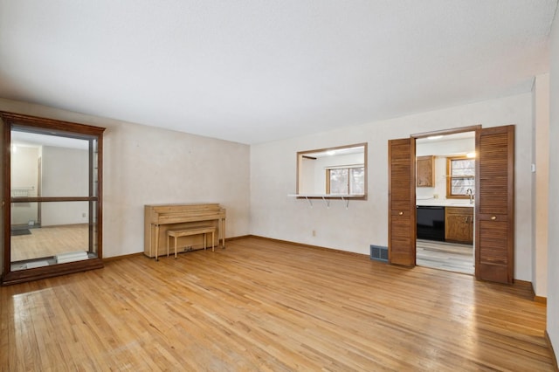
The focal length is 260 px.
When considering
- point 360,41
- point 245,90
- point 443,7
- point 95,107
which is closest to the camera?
point 443,7

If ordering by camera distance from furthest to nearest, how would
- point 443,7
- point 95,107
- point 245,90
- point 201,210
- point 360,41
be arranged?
point 201,210 > point 95,107 > point 245,90 > point 360,41 > point 443,7

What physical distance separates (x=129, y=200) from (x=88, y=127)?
1420 mm

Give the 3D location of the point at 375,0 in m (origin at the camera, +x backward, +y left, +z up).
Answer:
(-1.69, -0.63, 1.23)

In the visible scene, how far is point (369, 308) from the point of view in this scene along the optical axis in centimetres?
264

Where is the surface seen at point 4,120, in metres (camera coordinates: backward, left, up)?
(-3.34, 3.58, 0.86)

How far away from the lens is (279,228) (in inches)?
243

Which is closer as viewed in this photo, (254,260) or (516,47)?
(516,47)

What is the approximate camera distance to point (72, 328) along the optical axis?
7.36 ft

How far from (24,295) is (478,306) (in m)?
5.06

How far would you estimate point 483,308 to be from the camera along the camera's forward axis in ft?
8.75

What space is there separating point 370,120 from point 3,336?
17.1 feet

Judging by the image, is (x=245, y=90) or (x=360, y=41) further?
(x=245, y=90)

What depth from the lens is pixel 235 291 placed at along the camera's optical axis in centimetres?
309

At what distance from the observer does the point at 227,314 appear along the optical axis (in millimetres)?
2498

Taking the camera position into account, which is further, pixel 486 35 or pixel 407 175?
pixel 407 175

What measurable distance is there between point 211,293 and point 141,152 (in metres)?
3.25

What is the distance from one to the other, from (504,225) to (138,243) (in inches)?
230

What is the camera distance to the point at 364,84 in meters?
3.02

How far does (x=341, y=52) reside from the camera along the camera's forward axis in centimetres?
233

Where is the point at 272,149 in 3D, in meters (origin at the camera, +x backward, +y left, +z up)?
(-6.42, 0.16, 0.91)

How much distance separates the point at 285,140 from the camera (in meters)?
6.17

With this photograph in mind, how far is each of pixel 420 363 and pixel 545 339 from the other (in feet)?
3.95
